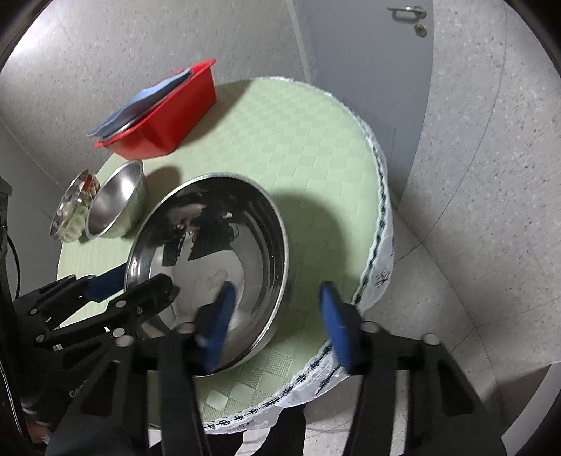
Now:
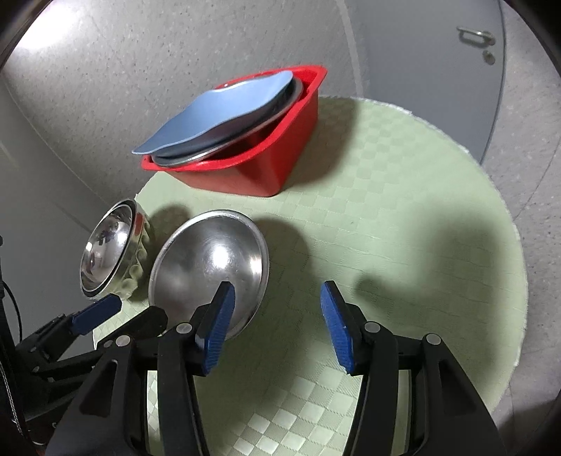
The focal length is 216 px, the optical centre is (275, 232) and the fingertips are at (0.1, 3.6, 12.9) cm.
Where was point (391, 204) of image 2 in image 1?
[246, 149]
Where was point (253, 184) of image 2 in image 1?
[155, 145]
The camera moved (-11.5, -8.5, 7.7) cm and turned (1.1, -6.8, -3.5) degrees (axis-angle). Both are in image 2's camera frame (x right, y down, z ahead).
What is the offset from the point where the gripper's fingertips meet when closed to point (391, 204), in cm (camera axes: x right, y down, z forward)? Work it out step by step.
Match in image 1: (246, 149)
Lens distortion: too large to triangulate
Depth ≈ 18.1 cm
Right of the camera ≈ 10.9 cm
Down from the camera ≈ -2.6 cm
From the fingertips = (right, down, depth) − fingertips = (10.9, -2.6, 18.1) − (0.1, 3.6, 12.9) = (10.8, -6.2, 5.2) cm
Between the fingers? no
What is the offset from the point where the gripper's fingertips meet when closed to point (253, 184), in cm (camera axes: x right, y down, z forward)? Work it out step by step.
Match in image 1: (155, 145)
Lens distortion: too large to triangulate
Depth ≈ 20.7 cm
Right of the camera = (x − centre x) × depth / focal length = (253 − 275) × 20.7 / 216 = -2.1 cm
Down from the camera = (y − centre y) × depth / focal length = (184 − 232) × 20.7 / 216 = -4.6 cm
From the fingertips = (right, down, depth) − fingertips = (-2.1, -4.6, 20.7) − (0.1, 3.6, 12.9) = (-2.2, -8.2, 7.8) cm
Between the fingers? no
